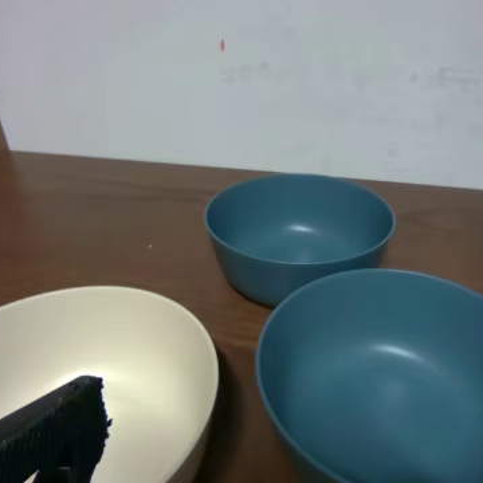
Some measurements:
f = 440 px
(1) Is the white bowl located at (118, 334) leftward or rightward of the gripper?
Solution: left
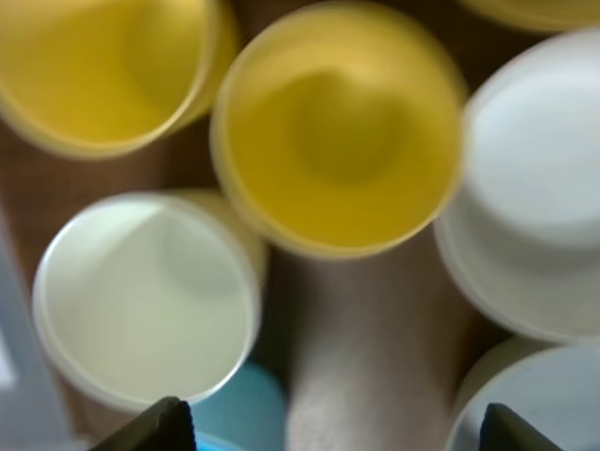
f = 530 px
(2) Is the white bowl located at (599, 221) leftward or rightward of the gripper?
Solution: right
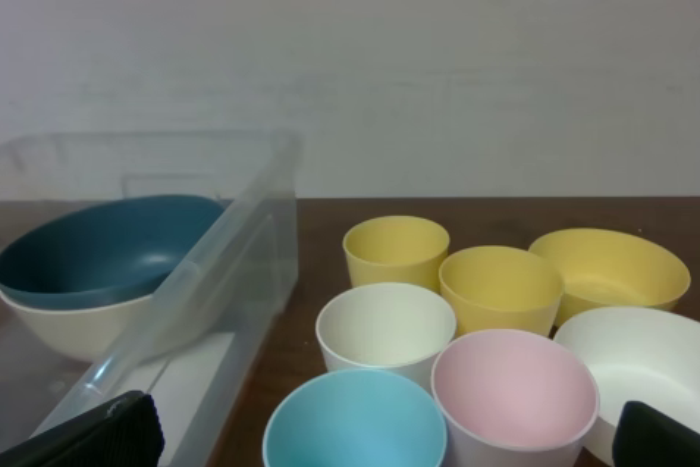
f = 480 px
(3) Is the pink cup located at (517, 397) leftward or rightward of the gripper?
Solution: right
